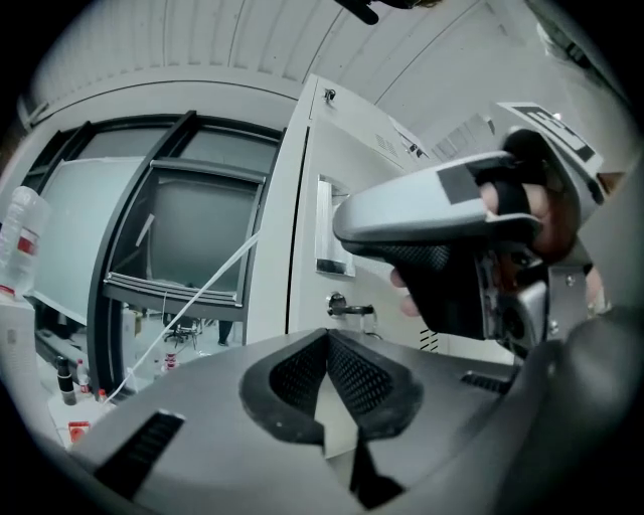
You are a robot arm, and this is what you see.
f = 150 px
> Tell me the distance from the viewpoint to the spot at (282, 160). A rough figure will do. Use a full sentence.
From where the picture was taken, the spot at (282, 160) is about 18 centimeters away.
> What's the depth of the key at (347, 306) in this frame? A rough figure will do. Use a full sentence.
In this image, the depth of the key at (347, 306) is roughly 15 centimeters.
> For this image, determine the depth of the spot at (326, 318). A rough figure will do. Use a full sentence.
The depth of the spot at (326, 318) is 15 centimeters.
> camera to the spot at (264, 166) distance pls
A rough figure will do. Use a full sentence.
The camera depth at the spot at (264, 166) is 117 centimeters.
